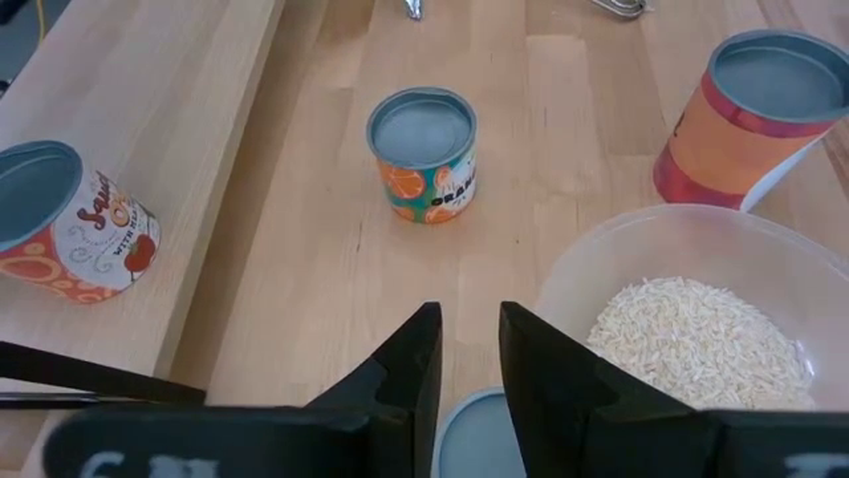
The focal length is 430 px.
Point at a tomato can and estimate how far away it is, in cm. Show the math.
Position in the image: (767, 104)
Endpoints: (694, 94), (806, 152)
Apparent size = √((806 - 694)² + (152 - 94)²) = 126 px
Actual size ≈ 6.0 cm
Depth = focal length × actual size / apparent size = 430 × 6.0 / 126 = 20.5 cm
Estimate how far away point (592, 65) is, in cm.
34.4
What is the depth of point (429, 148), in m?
0.25
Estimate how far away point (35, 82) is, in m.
0.33
